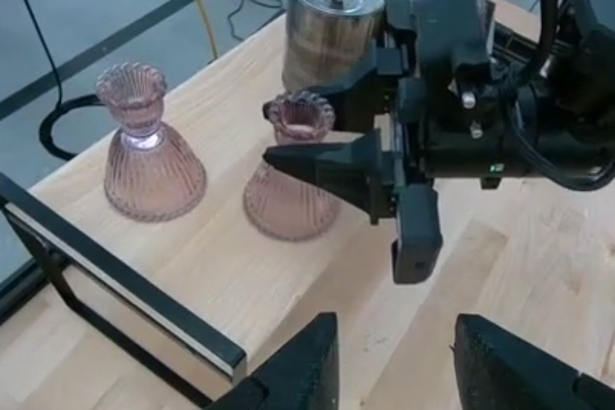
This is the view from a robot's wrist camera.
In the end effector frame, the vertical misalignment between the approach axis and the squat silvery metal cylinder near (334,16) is 9 cm up.
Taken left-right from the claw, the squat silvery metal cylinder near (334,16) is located 2 cm left.
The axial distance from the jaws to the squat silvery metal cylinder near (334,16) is 29 cm.
